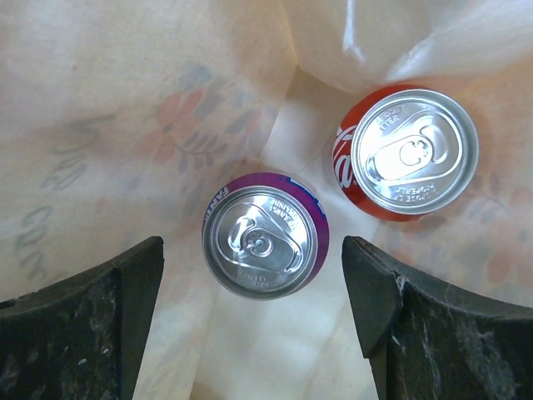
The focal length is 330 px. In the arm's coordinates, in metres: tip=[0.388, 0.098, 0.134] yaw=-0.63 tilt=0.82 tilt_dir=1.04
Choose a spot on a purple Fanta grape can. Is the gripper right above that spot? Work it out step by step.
Purple Fanta grape can: at (265, 231)
Going straight down, the gripper lands at: (254, 240)
Gap right in the picture ≈ 0.006 m
Gap up in the picture ≈ 0.004 m
Picture right, in the arm's axes = (cos(yaw), sin(yaw)) = (cos(-0.63), sin(-0.63)) = (0.808, -0.589)
Picture up, in the arm's axes = (-sin(yaw), cos(yaw)) = (0.589, 0.808)
Move = gap right * picture right + gap up * picture up = 0.006 * (0.808, -0.589) + 0.004 * (0.589, 0.808) = (0.007, 0.000) m
New position = tip + move = (0.388, 0.098) + (0.007, 0.000) = (0.395, 0.098) m
Distance to move = sqrt(0.007^2 + 0.000^2) = 0.007 m
Lined up (within 0.02 m)? 0.007 < 0.02, so yes
